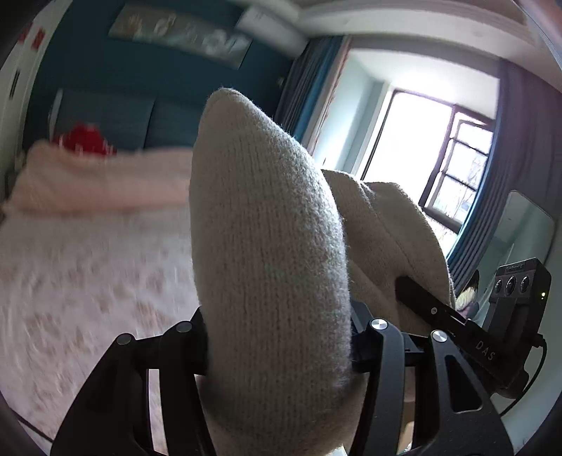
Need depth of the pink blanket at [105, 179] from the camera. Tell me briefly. Approximately 79.6 centimetres.
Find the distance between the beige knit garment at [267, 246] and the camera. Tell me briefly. It's 6.8 centimetres away.
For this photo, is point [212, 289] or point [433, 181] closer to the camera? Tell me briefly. point [212, 289]
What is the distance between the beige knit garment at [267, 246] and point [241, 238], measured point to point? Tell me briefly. The distance is about 0.9 centimetres.
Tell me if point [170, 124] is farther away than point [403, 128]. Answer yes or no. no
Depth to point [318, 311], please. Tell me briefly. It's roughly 6.4 centimetres from the lens.
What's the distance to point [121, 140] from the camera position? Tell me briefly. Around 129.3 centimetres.
